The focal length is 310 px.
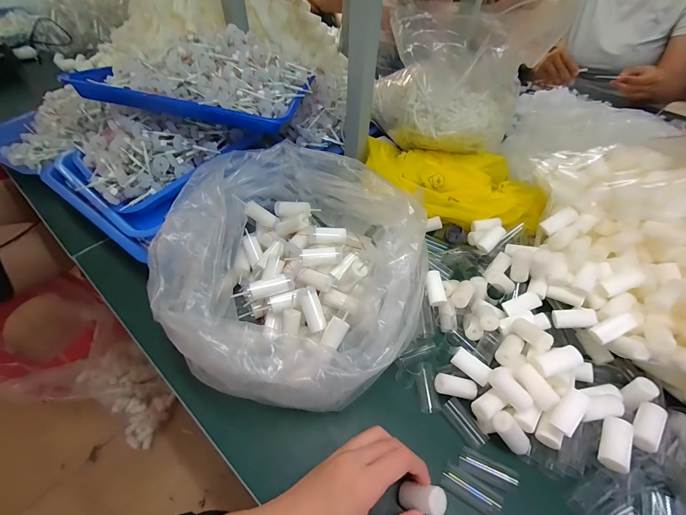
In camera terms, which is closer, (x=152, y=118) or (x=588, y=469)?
(x=588, y=469)

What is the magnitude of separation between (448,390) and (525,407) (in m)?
0.07

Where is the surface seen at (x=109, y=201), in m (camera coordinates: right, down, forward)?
(-0.335, -0.080, 0.449)

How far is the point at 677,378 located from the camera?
33.1 centimetres

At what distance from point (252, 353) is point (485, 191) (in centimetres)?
40.5

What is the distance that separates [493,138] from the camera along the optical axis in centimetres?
52.2

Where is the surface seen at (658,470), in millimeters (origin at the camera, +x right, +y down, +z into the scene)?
(290, 195, 288)

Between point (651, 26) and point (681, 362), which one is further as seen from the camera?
point (651, 26)

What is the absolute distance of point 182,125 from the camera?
499mm

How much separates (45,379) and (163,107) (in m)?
0.82

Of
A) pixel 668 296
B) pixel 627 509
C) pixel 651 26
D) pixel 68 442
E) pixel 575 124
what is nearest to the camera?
pixel 627 509

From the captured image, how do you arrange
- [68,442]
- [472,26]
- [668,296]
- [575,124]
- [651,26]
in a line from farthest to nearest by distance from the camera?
[68,442] > [651,26] > [472,26] > [575,124] > [668,296]

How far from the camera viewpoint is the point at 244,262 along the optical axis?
1.325 feet

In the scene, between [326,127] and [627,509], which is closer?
[627,509]

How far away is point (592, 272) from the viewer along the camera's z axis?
1.264 ft

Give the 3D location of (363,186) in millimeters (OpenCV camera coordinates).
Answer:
(25, -87, 384)

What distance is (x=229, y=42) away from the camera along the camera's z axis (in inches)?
18.45

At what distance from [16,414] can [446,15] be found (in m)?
2.08

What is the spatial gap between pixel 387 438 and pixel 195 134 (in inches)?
19.86

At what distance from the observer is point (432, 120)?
46.8 cm

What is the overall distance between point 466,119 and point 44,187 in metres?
0.70

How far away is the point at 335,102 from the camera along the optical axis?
609mm

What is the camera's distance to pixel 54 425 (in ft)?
4.42
